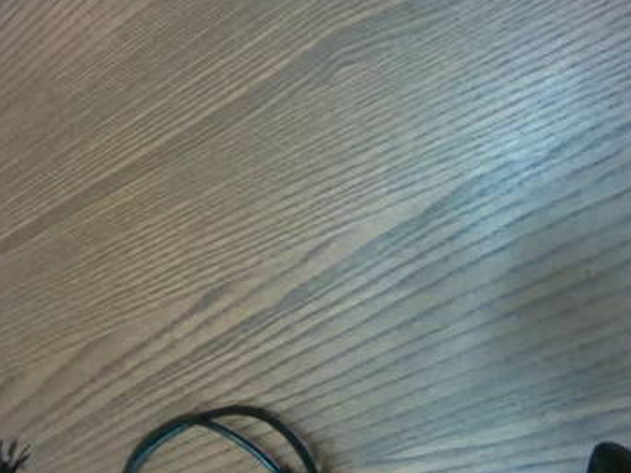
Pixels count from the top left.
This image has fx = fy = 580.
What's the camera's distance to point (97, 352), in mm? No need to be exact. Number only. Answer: 375
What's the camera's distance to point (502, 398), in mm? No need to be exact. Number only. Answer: 285
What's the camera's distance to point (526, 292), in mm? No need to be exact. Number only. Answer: 282
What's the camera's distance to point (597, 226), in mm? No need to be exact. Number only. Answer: 271
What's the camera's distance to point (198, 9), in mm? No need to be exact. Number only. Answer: 347
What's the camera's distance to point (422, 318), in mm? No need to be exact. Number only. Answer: 299
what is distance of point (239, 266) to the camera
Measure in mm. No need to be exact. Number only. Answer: 338
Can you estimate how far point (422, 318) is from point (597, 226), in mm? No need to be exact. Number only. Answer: 93
